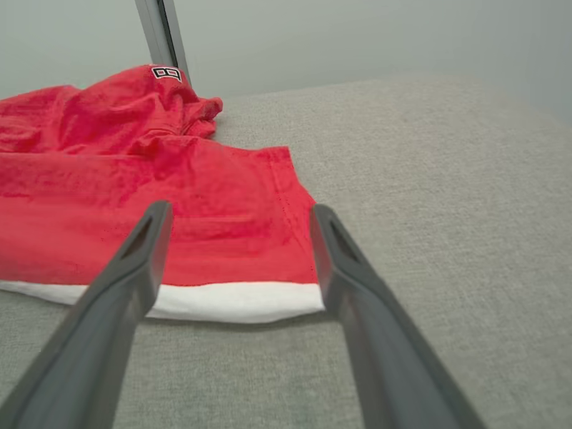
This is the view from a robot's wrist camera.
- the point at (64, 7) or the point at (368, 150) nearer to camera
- The point at (368, 150).
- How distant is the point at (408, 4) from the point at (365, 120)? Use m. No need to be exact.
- Approximately 0.41m.
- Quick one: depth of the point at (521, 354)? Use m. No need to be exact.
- Approximately 0.18m.
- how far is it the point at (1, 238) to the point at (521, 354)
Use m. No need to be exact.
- Approximately 0.29m.
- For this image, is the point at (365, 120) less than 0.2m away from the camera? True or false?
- False.
